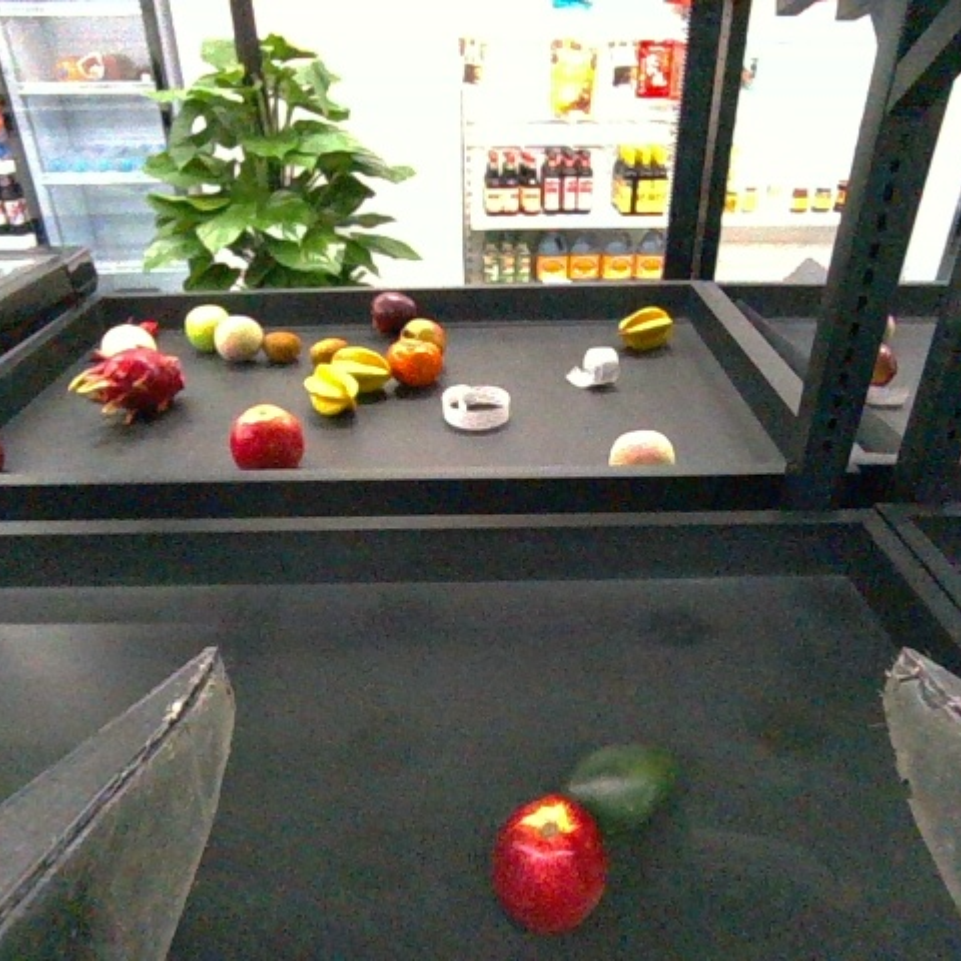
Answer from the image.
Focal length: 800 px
Input: Shift the hand to face the red apple: how much over and up or down? No need to be exact.
Output: 37 mm to the right / 381 mm down
Input: Tell me the along-axis distance from the gripper's tips to the red apple. No need to be exact.
Output: 237 mm
